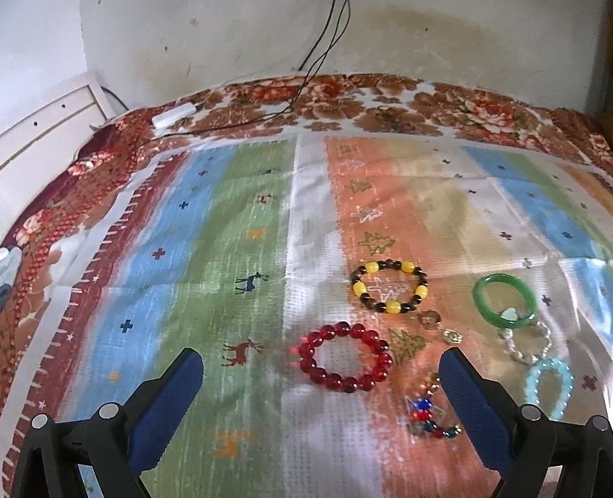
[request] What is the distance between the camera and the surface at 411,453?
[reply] Roughly 159 mm
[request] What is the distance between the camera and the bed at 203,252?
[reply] Roughly 336 mm
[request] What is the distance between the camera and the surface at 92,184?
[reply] Roughly 530 mm
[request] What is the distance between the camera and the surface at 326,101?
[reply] Roughly 760 mm
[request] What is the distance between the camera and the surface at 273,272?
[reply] Roughly 305 mm
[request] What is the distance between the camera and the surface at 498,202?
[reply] Roughly 394 mm
